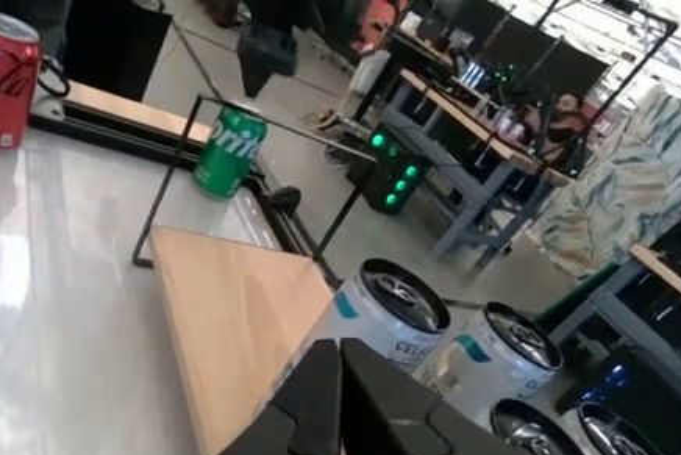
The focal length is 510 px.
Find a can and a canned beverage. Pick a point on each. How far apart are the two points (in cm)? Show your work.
Can: at (0, 53), depth ≈ 47.6 cm
Canned beverage: at (236, 132), depth ≈ 63.9 cm
Difference in the image plane ≈ 21.1 cm
Depth difference = 63.9 - 47.6 = 16.3 cm
Straight-line distance = sqrt(difference in the image plane^2 + depth difference^2) = sqrt(21.1^2 + 16.3^2) = 26.7 cm
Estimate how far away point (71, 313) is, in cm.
41.7
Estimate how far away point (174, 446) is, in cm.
36.7
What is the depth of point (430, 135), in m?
3.73
